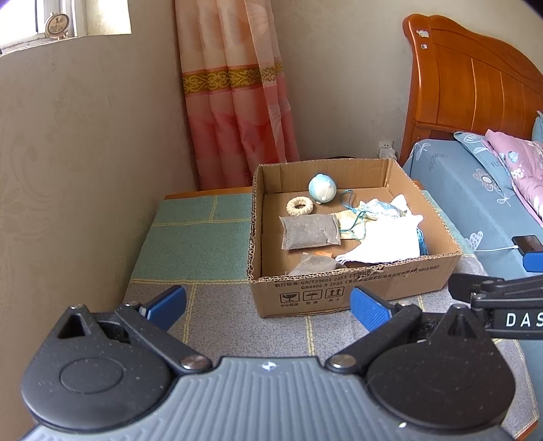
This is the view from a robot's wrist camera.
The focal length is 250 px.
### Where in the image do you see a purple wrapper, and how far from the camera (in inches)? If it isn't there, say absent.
absent

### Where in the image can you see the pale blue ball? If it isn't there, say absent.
(322, 188)

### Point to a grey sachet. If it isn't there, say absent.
(311, 232)

